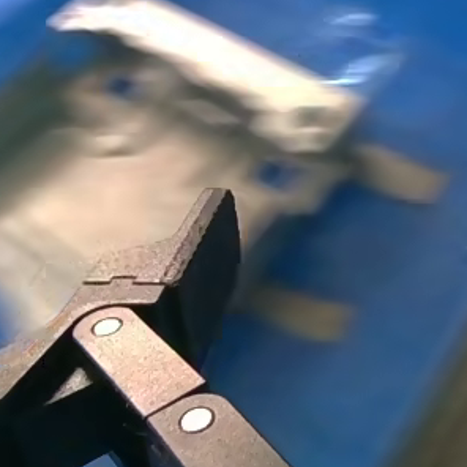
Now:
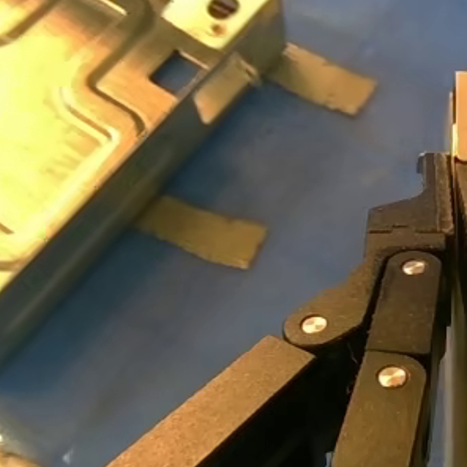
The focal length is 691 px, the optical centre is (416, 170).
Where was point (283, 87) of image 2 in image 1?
[365, 182]
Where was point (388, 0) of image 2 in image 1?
[455, 100]
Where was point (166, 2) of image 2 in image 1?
[262, 114]
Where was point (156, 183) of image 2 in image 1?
[255, 272]
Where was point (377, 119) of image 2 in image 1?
[448, 208]
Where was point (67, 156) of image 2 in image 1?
hidden
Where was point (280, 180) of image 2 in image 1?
[362, 266]
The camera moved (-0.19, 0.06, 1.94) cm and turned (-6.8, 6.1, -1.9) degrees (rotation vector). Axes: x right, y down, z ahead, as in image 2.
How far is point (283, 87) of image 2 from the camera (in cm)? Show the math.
In image 1: (365, 182)
Lens distortion: small
Without the rotation = (365, 182) rotated by (6.8, -6.1, 1.9) degrees = (291, 96)
Disparity in y = 96 − 87 = 9 px, too small to triangulate
Estimated depth ≈ 19.5 cm
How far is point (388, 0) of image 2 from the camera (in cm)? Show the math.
In image 1: (455, 100)
Lens distortion: small
Without the rotation = (455, 100) rotated by (6.8, -6.1, 1.9) degrees = (385, 16)
Disparity in y = 16 − 0 = 16 px
Pixels from centre = 16 − 170 = -154 px
Depth = (focal length × move down − pixels from centre × move ahead) / disparity = (691 × 0.06 − (-154) × 1.94) / 16 = (41.46 − (-298.76)) / 16 = 340.22 / 16 = 21.3 cm
